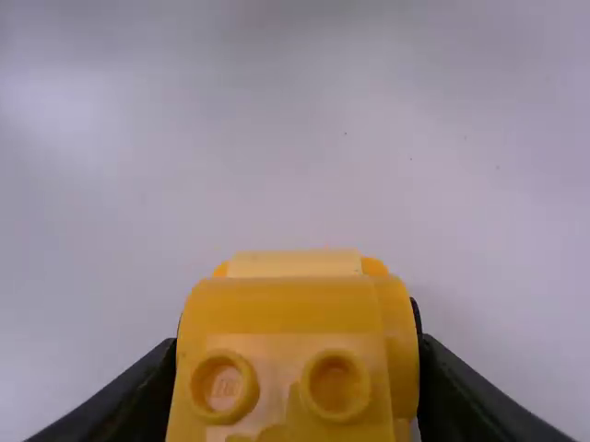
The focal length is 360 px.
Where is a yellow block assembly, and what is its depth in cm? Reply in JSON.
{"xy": [298, 344], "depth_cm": 7.0}
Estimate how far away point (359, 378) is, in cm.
6.7
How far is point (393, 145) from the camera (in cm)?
15.2
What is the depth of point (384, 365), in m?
0.070
